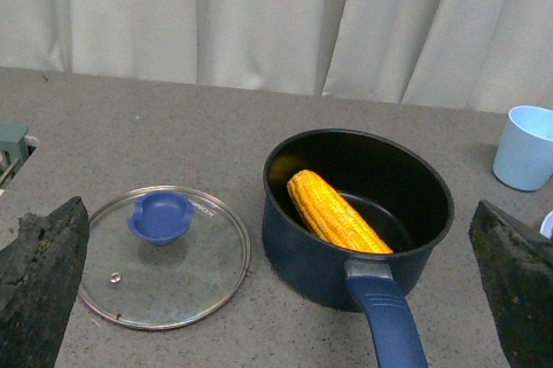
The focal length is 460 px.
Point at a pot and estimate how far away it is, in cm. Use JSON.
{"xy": [398, 193], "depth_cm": 47.4}
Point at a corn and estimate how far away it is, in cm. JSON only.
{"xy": [329, 216], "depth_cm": 41.3}
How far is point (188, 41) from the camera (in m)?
0.685
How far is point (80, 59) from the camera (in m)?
0.727
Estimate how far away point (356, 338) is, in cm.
37.7
